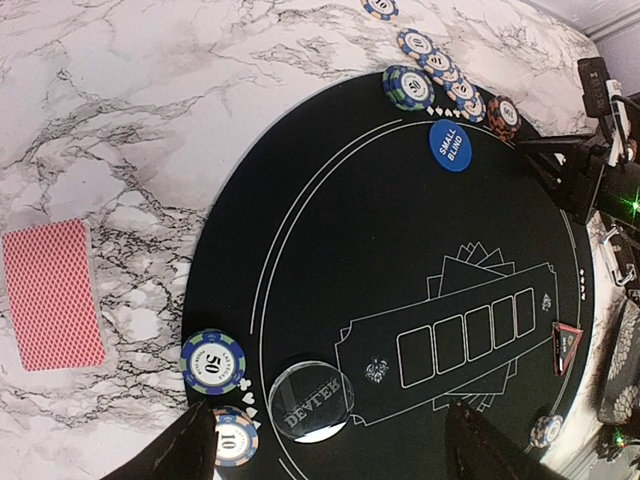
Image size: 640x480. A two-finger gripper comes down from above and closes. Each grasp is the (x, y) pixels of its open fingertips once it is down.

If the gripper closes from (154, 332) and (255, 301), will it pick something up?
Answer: No

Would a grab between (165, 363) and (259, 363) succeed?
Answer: Yes

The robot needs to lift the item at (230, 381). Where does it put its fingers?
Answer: [[166, 357], [258, 357]]

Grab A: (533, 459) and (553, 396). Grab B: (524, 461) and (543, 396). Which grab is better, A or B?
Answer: A

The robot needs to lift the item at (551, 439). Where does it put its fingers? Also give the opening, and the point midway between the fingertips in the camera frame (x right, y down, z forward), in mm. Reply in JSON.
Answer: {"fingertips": [[530, 453], [553, 404]], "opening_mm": 65, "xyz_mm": [258, 218, 306]}

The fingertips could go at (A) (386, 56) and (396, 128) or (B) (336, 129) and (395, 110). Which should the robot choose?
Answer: A

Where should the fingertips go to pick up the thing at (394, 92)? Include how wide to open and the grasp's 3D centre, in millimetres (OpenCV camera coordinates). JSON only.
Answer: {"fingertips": [[375, 62], [427, 121]], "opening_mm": 67, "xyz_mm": [64, -131, 261]}

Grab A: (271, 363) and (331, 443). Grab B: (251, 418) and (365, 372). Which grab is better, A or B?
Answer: A

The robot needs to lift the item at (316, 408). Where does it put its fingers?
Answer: [[299, 349], [319, 446]]

